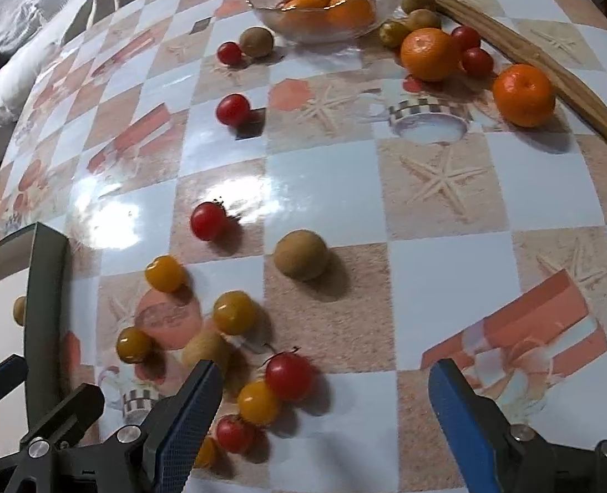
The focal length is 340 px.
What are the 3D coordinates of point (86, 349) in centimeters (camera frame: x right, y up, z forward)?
(-15.8, -7.0, 20.3)

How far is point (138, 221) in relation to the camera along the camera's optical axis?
220 millimetres

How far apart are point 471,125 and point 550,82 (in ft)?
0.19

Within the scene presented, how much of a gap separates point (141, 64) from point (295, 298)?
0.30 m

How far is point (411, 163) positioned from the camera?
17.9 centimetres

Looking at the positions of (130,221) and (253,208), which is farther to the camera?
(130,221)

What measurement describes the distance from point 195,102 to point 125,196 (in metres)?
0.09

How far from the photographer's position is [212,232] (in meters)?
0.18

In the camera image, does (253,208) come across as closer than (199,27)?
Yes

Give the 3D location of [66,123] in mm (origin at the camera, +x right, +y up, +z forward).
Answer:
(-275, 148, 308)

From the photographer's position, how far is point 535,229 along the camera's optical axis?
0.15 meters

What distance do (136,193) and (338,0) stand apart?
0.20 m

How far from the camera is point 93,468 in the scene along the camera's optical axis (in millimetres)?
58

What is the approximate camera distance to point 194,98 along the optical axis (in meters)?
0.24

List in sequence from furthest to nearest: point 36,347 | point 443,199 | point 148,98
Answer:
point 148,98 → point 36,347 → point 443,199

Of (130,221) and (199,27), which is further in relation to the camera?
(199,27)

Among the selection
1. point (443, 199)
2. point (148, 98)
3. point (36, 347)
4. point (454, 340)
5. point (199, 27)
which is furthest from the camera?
point (199, 27)

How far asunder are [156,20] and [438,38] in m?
0.34

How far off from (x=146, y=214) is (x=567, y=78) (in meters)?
0.30

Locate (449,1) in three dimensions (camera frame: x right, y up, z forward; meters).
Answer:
(0.111, 0.201, 0.204)

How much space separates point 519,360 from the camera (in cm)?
13.3

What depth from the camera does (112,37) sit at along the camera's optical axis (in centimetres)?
35.3

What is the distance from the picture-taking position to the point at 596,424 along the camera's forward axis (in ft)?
0.35
